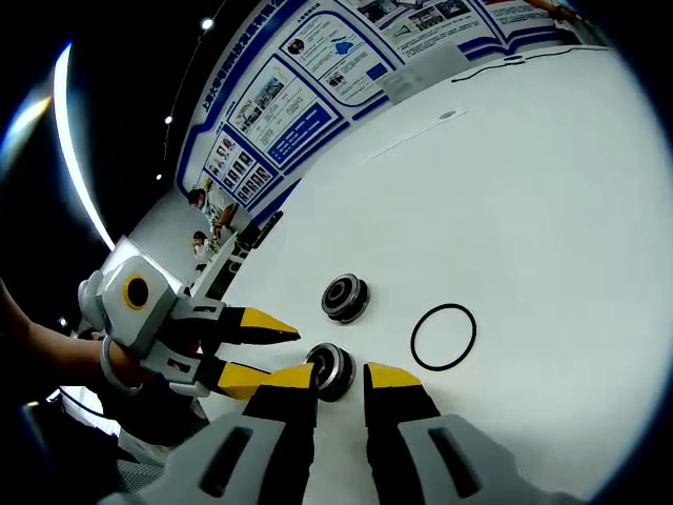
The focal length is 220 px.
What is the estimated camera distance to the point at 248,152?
2557mm

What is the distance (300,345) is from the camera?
21.1 centimetres

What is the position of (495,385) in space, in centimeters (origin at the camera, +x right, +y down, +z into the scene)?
(7.8, 6.3, 7.9)

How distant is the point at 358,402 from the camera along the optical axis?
0.419ft

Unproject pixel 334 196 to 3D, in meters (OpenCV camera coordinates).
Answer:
(-0.012, -0.132, 0.450)

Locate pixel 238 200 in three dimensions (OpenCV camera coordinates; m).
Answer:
(-1.751, -1.018, 3.426)

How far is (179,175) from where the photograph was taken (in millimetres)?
3255

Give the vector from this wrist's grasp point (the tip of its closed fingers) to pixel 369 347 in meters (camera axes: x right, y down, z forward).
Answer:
(0.017, 0.003, 0.029)

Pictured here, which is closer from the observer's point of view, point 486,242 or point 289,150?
point 486,242

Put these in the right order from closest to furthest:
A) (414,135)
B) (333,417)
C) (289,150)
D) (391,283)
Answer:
(333,417) < (391,283) < (414,135) < (289,150)

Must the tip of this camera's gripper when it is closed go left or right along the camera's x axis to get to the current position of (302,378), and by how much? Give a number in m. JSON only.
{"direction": "left", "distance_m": 0.020}

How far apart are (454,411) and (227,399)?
28.7 centimetres

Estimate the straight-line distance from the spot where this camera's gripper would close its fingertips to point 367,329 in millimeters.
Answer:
46

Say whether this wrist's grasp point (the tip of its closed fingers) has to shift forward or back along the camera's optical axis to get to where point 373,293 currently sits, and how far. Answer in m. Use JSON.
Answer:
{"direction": "forward", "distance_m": 0.064}

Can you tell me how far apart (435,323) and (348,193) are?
1.055 ft

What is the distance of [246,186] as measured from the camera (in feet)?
10.219

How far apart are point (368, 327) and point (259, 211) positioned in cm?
371.7

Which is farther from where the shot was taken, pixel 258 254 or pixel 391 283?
pixel 258 254

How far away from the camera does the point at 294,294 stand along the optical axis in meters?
0.291

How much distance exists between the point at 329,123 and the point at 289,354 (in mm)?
2386

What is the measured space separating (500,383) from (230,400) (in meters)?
0.300

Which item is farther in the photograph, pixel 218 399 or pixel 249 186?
pixel 249 186

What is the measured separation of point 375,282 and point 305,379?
0.414ft

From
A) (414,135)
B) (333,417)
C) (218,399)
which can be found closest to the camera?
(333,417)

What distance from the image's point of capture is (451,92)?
44.2cm

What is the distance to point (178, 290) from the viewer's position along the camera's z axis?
3.454 meters

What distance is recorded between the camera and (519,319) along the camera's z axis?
90 millimetres
